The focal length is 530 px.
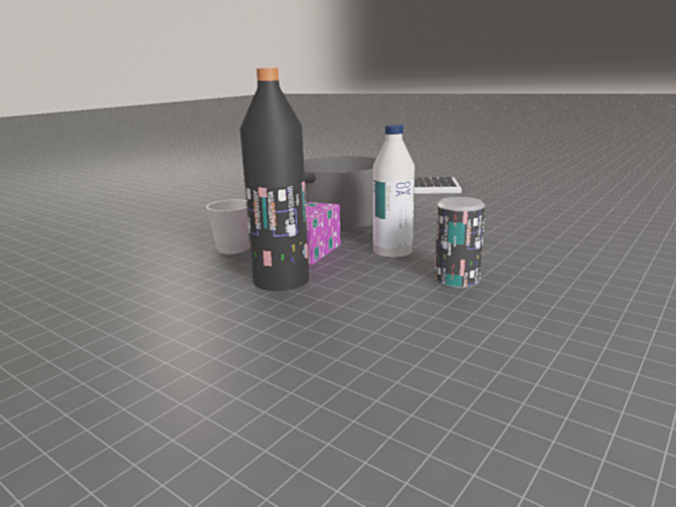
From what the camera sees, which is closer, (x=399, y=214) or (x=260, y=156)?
(x=260, y=156)

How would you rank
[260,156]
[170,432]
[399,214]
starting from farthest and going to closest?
[399,214]
[260,156]
[170,432]

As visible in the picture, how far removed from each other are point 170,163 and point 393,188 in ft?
4.103

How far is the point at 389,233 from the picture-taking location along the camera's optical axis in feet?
2.920

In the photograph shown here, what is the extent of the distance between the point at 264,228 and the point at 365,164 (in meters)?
0.505

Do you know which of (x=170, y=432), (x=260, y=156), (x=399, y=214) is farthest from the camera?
(x=399, y=214)

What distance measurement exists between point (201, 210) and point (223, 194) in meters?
0.163

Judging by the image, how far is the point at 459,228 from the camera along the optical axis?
73.6cm

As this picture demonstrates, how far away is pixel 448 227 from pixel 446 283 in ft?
0.274

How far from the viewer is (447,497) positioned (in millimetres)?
402

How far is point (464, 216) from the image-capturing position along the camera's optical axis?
73.0 cm

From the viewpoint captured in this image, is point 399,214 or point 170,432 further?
point 399,214

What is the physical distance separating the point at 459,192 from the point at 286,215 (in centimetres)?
69.9

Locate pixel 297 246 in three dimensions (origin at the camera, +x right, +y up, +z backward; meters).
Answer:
(-0.059, 0.010, -0.767)

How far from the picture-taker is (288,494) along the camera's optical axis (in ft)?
1.335

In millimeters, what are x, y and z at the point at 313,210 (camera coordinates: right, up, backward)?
(-43, 74, -913)

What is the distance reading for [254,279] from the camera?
79.5 centimetres

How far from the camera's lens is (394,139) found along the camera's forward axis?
85.7cm

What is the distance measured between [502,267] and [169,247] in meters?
0.592

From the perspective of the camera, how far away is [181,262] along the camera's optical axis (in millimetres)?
905

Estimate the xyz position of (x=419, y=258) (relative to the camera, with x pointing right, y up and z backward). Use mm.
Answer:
(138, -7, -895)

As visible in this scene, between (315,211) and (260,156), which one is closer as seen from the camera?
(260,156)

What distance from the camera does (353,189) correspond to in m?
1.040
